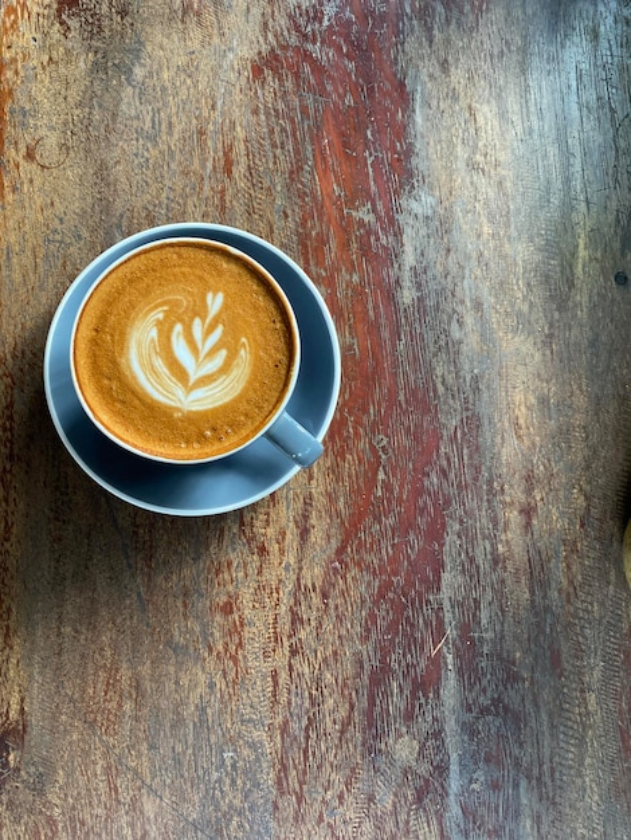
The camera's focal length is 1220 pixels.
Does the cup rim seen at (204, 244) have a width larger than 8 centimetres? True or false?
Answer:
true
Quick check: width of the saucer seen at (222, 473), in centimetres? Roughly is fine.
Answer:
It measures about 13 centimetres.
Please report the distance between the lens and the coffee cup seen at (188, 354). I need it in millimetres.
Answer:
The coffee cup seen at (188, 354) sits about 531 millimetres away.
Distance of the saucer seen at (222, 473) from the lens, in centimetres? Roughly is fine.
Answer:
Depth: 56 centimetres.
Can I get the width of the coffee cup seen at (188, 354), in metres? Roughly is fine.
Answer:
Around 0.10 metres, I'd say.
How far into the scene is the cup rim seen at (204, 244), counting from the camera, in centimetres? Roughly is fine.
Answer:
Maybe 54 centimetres.
